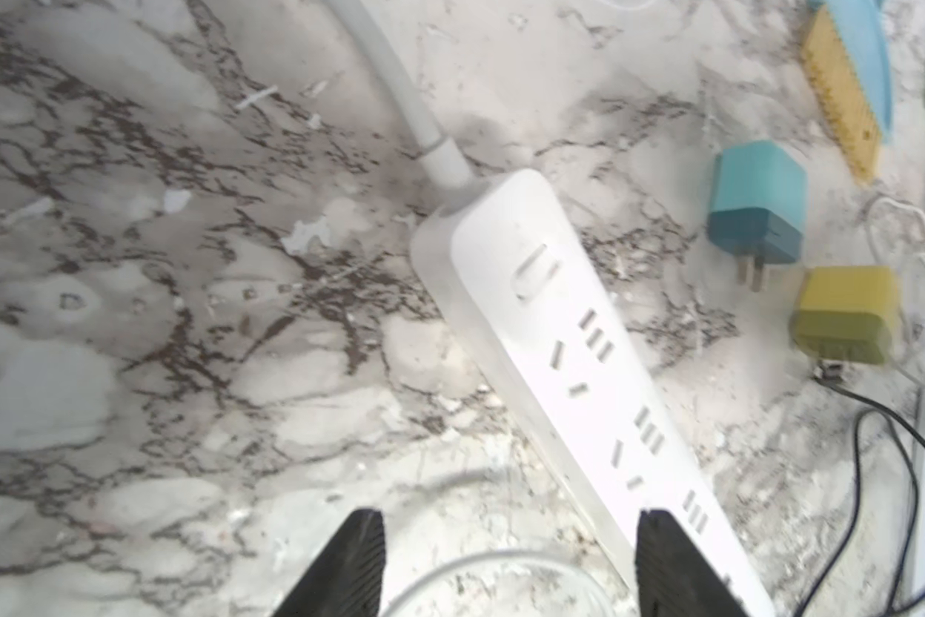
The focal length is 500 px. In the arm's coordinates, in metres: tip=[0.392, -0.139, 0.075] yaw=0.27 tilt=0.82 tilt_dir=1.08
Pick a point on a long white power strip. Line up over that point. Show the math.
Long white power strip: at (588, 380)
Spot straight below the gripper: (378, 446)
Gap right in the image: about 0.058 m
Gap up in the image: about 0.016 m
Image right, in the arm's axes = (cos(yaw), sin(yaw)) = (cos(0.27), sin(0.27)) = (0.964, 0.267)
Image up, in the arm's axes = (-sin(yaw), cos(yaw)) = (-0.267, 0.964)
Move = gap right * image right + gap up * image up = 0.058 * (0.964, 0.267) + 0.016 * (-0.267, 0.964) = (0.052, 0.031) m
Target = tip + move = (0.392, -0.139) + (0.052, 0.031) = (0.444, -0.108) m
Length of the move = sqrt(0.052^2 + 0.031^2) = 0.061 m
Lined up already (within 0.02 m)? 0.061 >= 0.02, so no
